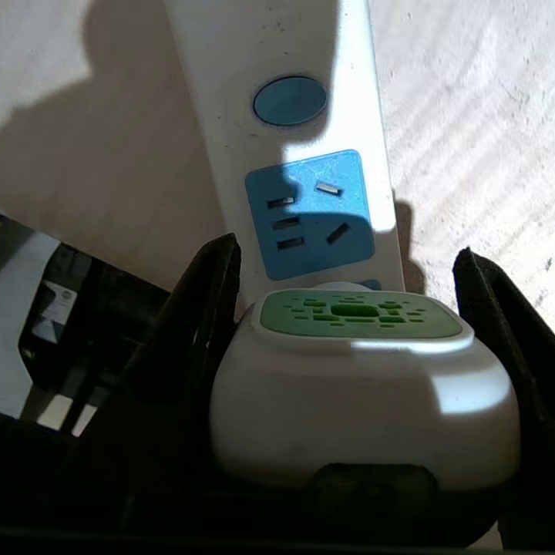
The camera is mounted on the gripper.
Okay, and how long is the blue oval switch near (290, 100), in cm?
=> 2.1
How far should the jaws open to grab the blue oval switch near (290, 100), in cm?
=> 1.3
